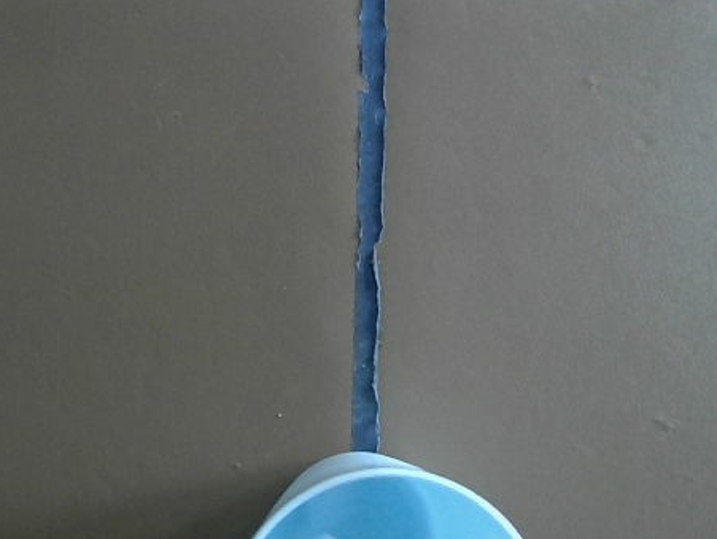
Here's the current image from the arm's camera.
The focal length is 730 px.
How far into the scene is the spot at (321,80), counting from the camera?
The z-distance from the camera to the spot at (321,80) is 26.2 cm.
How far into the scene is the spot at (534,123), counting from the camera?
The z-distance from the camera to the spot at (534,123) is 26.8 cm.
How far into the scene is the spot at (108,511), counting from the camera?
The z-distance from the camera to the spot at (108,511) is 24.5 cm.
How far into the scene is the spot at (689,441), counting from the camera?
The z-distance from the camera to the spot at (689,441) is 26.6 cm.
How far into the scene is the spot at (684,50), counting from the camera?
The z-distance from the camera to the spot at (684,50) is 27.6 cm.
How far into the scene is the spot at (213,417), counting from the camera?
The z-distance from the camera to the spot at (213,417) is 25.0 cm.
